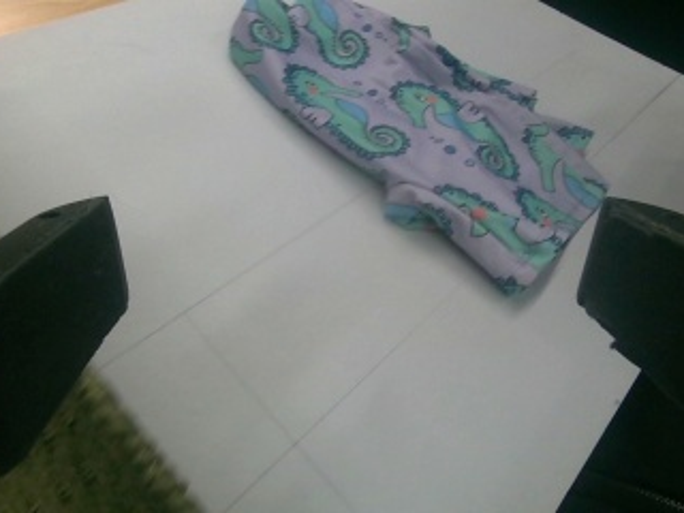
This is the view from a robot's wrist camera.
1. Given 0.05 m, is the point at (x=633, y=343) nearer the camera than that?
No
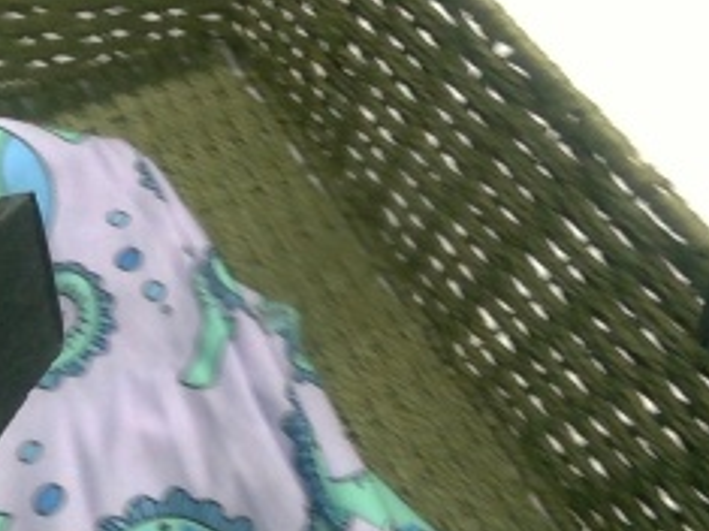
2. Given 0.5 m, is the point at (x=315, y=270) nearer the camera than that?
Yes
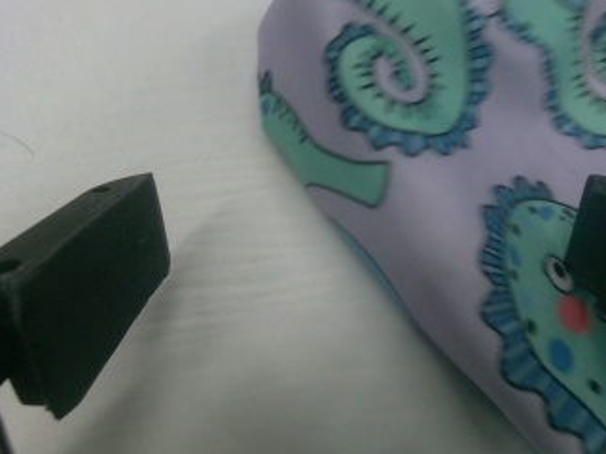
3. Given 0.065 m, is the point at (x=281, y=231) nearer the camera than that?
No
